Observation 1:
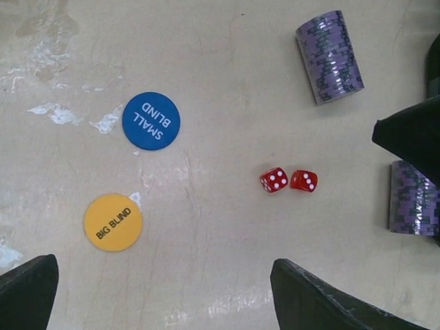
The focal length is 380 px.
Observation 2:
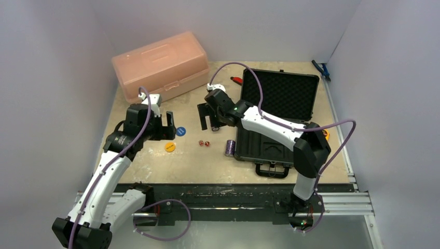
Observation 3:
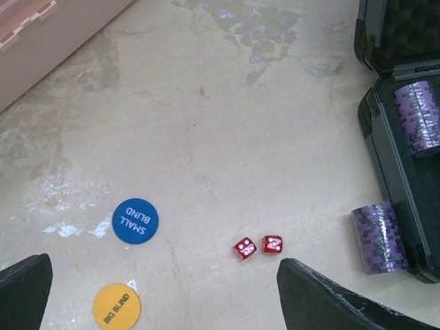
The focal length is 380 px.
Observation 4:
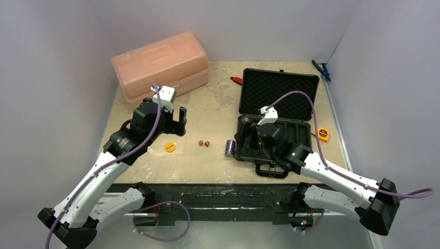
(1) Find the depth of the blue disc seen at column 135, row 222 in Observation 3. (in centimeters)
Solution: 40.5 centimetres
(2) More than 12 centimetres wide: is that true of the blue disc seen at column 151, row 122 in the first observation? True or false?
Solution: False
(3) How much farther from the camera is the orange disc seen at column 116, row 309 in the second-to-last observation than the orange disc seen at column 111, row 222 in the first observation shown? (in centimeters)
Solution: 6.6 centimetres
